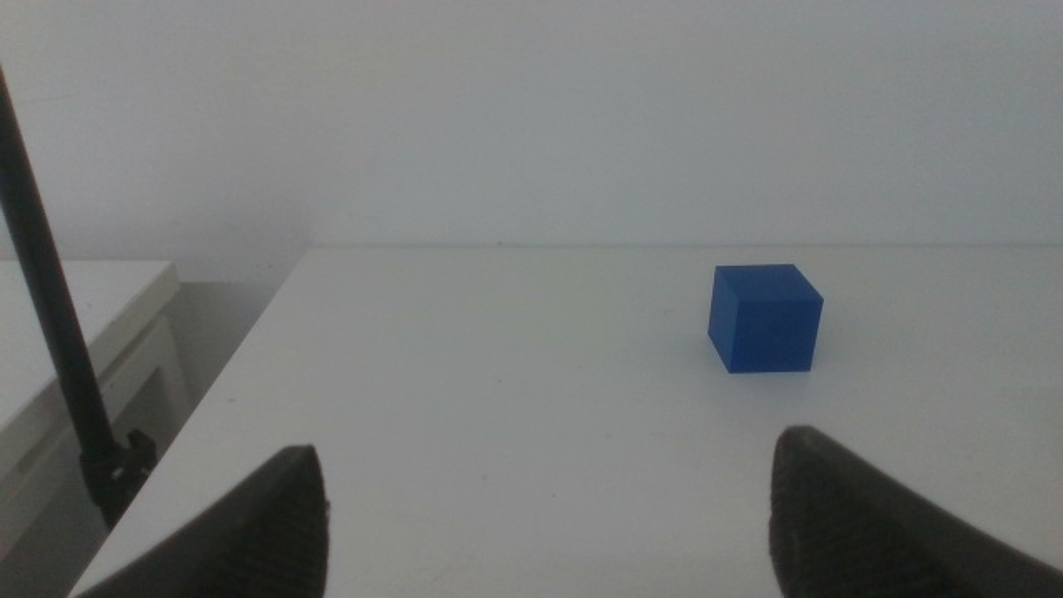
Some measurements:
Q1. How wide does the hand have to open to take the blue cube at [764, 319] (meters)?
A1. 0.067

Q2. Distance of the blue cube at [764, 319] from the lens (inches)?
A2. 17.6

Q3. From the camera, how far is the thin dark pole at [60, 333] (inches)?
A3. 17.0

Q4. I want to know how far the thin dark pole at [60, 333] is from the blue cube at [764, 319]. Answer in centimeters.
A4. 40.7

